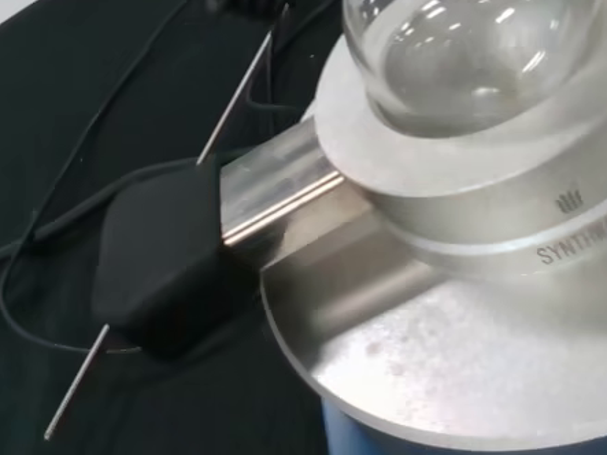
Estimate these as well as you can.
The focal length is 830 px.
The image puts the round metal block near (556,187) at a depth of 14.4 centimetres.
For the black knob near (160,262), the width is 3.0 centimetres.
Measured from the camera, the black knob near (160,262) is 17.5 centimetres away.
